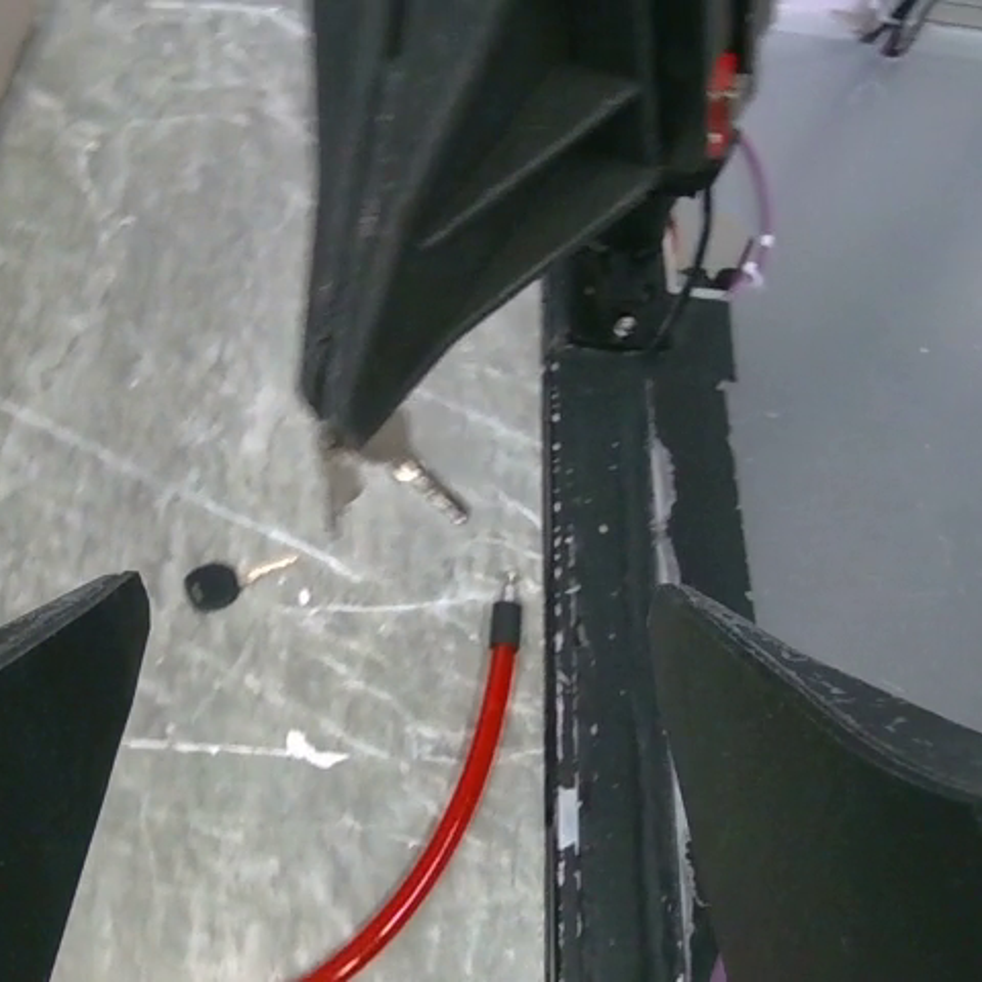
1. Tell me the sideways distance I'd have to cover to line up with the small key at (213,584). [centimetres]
The side-to-side move that centers the gripper on the small key at (213,584) is 11.4 cm left.
